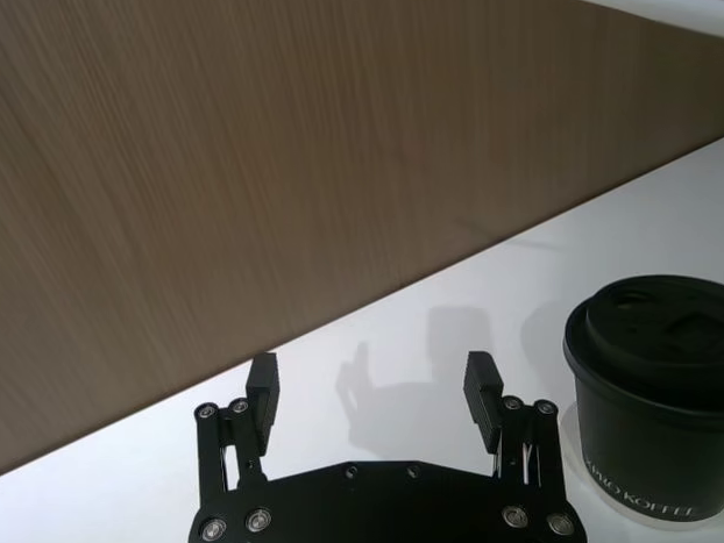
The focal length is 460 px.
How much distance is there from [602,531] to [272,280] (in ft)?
0.921

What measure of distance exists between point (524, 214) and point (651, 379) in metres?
0.347

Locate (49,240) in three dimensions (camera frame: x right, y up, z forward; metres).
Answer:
(-0.206, 0.021, 0.297)

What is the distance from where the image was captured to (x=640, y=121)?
530mm

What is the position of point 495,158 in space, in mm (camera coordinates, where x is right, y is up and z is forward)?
(131, 111, 450)

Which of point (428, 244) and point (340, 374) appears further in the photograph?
point (428, 244)

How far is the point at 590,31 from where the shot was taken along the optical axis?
0.442 metres

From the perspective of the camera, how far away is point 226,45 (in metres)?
0.302

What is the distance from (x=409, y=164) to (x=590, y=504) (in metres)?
0.285

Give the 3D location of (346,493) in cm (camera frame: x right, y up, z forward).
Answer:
(-0.4, -5.6, 11.4)

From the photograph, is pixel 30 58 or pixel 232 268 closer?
pixel 30 58

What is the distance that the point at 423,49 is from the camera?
36.9cm

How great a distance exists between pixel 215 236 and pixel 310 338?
0.407 feet

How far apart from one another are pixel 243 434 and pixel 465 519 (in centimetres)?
7.9

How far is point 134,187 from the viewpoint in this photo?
0.309 meters

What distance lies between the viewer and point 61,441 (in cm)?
35.3

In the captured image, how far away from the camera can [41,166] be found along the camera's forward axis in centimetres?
27.9

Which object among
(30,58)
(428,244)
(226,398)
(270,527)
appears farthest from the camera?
(428,244)

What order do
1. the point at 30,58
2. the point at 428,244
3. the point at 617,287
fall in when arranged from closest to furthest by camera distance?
1. the point at 617,287
2. the point at 30,58
3. the point at 428,244

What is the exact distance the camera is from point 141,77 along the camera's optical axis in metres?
0.286

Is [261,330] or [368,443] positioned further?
[261,330]

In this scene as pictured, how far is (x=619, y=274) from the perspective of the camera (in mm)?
401

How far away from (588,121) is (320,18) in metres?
0.319
